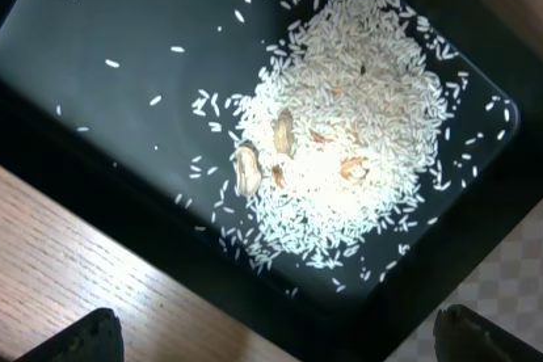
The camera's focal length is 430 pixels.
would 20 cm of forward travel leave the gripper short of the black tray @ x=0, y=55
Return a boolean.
false
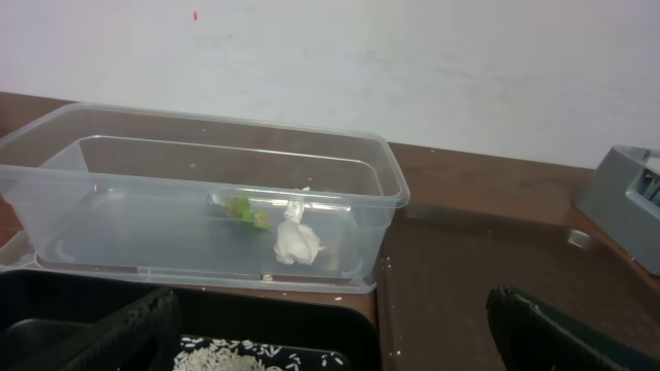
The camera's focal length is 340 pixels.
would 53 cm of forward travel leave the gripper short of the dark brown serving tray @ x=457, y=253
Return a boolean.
false
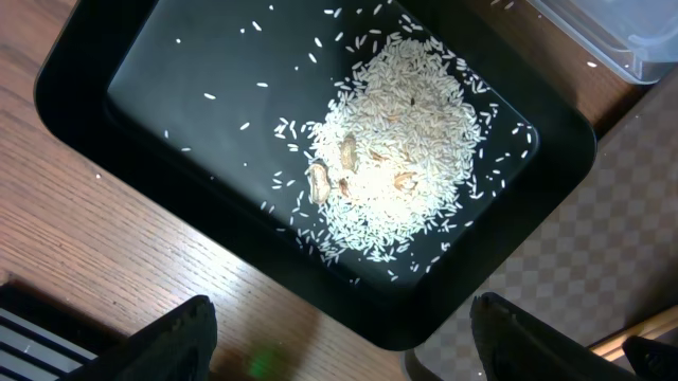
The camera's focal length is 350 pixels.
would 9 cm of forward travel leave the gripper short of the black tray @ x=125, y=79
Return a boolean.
true
